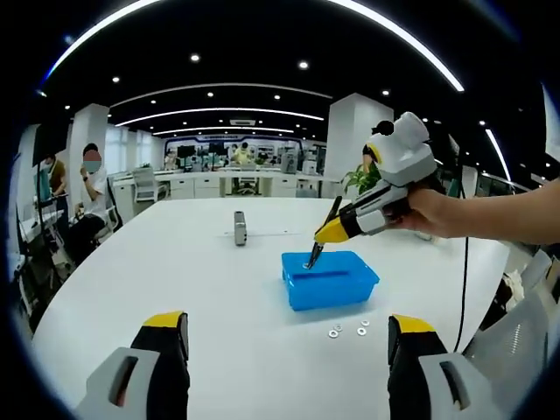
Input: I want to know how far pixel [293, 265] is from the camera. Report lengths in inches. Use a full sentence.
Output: The distance between the lens and pixel [293, 265] is 14.8 inches.
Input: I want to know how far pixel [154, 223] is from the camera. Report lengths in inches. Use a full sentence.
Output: The distance between the lens and pixel [154, 223] is 23.1 inches.
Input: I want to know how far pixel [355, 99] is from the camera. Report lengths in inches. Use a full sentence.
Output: The distance between the lens and pixel [355, 99] is 91.6 inches.
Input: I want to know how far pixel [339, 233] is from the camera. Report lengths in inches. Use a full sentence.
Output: The distance between the lens and pixel [339, 233] is 8.6 inches.
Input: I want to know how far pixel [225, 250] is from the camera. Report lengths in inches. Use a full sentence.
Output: The distance between the lens and pixel [225, 250] is 18.3 inches.
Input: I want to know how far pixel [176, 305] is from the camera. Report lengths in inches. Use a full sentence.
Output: The distance between the lens and pixel [176, 305] is 10.1 inches.
